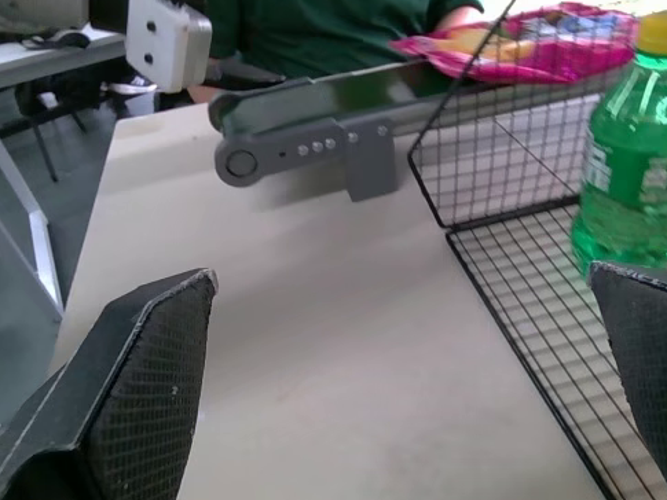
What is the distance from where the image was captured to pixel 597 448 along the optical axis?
0.245 m

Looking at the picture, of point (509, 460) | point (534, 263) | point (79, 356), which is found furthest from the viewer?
point (534, 263)

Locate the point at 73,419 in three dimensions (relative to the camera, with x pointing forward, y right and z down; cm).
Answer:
(6.0, -2.9, 1.9)

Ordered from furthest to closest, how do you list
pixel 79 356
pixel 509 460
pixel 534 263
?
pixel 534 263 > pixel 509 460 > pixel 79 356

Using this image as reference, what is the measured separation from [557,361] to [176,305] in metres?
0.258

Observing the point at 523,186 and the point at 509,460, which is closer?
the point at 509,460

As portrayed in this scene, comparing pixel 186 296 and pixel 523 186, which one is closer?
pixel 186 296

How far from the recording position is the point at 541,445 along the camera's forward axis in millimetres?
251

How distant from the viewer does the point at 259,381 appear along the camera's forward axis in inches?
12.15

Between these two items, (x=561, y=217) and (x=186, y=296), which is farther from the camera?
(x=561, y=217)

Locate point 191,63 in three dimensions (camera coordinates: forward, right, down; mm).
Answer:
(316, -82, -108)

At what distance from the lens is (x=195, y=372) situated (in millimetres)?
88

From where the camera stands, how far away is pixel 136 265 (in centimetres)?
41.6

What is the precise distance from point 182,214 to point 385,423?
0.274 meters

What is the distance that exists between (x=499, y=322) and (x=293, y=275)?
0.144 metres

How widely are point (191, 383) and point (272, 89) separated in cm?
41.7

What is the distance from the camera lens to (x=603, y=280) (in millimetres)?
98

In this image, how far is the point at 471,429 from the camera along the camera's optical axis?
0.264 metres

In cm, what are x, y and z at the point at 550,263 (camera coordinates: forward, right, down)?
(35.5, 14.5, 0.9)

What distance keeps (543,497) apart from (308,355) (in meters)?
0.146

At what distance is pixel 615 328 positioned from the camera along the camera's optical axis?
9.3 centimetres

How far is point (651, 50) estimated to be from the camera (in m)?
0.259

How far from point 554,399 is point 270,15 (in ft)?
2.410
